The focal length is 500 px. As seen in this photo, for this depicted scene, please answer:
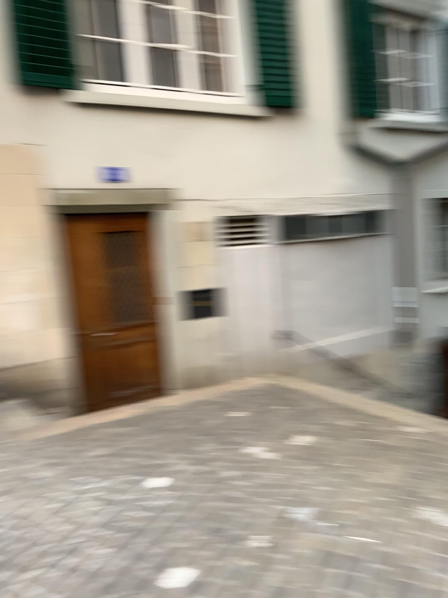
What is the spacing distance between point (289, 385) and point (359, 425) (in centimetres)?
131

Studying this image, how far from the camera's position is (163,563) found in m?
2.06

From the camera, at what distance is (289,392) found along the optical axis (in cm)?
446

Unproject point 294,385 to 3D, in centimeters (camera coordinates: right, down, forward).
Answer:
(67, 88, 473)

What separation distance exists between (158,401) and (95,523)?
199 cm

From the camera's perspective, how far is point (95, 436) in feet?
11.5

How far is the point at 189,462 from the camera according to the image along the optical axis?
117 inches

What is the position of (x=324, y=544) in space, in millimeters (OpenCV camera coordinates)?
(425, 1055, 2092)

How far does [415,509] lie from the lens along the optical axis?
2326mm

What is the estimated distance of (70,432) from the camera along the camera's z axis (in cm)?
366

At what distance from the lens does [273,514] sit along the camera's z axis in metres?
2.35

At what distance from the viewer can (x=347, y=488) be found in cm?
254

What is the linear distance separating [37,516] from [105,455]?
28.2 inches

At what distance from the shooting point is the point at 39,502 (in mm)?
2600

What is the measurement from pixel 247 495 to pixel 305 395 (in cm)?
190

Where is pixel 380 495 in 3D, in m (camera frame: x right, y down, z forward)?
(0.78, 1.00, 2.46)
